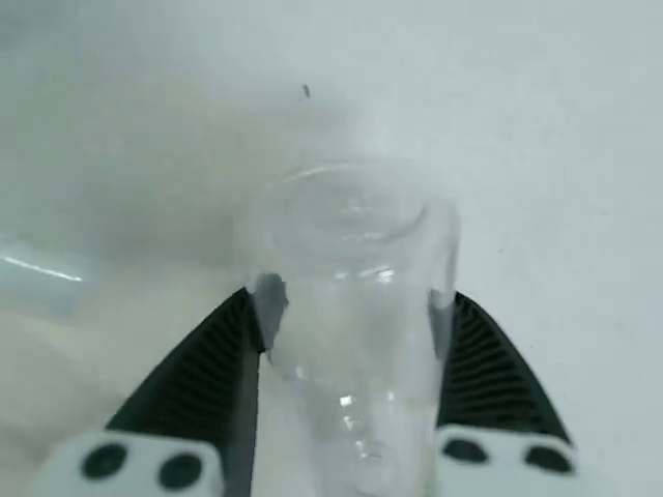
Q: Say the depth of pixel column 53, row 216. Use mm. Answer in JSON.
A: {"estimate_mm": 127}
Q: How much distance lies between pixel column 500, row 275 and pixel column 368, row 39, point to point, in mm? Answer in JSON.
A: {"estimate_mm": 77}
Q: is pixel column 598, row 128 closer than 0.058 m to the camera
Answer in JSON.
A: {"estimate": false}
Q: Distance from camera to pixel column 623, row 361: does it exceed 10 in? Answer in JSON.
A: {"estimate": false}
